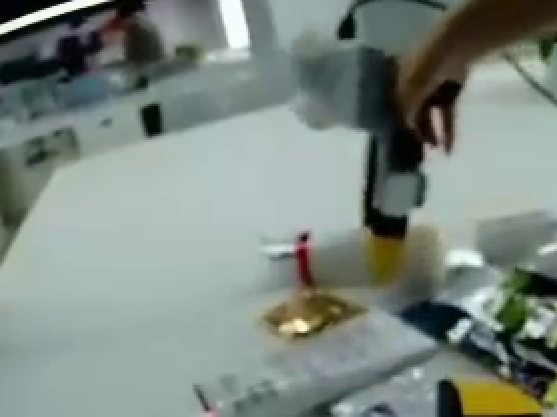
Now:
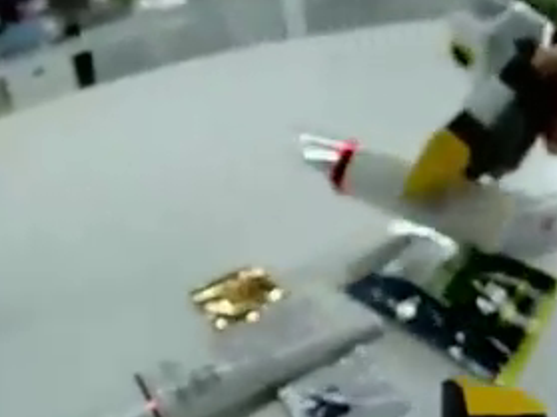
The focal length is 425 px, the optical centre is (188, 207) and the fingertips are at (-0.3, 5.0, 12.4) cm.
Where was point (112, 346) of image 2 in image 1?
[175, 364]
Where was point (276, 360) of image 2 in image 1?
[330, 378]
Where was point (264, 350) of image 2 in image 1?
[320, 368]
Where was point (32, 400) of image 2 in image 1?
[92, 411]
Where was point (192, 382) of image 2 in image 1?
[249, 395]
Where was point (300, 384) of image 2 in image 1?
[353, 400]
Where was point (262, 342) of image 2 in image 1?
[319, 361]
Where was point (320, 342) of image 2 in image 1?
[374, 362]
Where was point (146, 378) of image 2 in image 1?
[205, 390]
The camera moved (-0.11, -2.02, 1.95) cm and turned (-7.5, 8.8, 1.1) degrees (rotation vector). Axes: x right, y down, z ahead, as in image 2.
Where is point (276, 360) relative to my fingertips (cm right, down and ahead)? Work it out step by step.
Same point in image 1: (330, 378)
Lens distortion: too large to triangulate
Depth by eye ≈ 23.1 cm
Right of the camera ≈ 5.1 cm
Down from the camera ≈ 8.8 cm
Offset = (right, down, depth) - fingertips = (5.1, 8.8, 23.1) - (-0.3, 5.0, 12.4) = (5.4, 3.8, 10.7) cm
Would the fingertips close on that exact spot? no
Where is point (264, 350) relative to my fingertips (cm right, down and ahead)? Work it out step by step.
Same point in image 1: (320, 368)
Lens distortion: too large to triangulate
Depth by eye ≈ 23.7 cm
Right of the camera ≈ 4.5 cm
Down from the camera ≈ 8.4 cm
Offset = (right, down, depth) - fingertips = (4.5, 8.4, 23.7) - (-0.3, 5.0, 12.4) = (4.8, 3.4, 11.3) cm
Would the fingertips close on that exact spot? no
